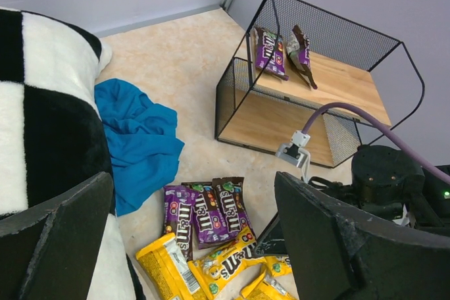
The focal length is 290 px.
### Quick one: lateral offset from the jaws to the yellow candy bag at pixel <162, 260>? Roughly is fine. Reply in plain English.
0.04 m to the left.

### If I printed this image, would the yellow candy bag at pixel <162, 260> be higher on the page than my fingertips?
No.

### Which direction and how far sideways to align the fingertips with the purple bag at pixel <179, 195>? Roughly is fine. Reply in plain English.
0.02 m to the left.

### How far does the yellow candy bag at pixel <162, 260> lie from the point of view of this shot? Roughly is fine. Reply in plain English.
Its depth is about 0.41 m.

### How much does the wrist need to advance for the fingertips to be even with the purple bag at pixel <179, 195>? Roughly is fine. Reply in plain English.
0.16 m more.

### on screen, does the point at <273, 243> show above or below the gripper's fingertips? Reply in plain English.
The point at <273, 243> appears below the gripper's fingertips in the photo.

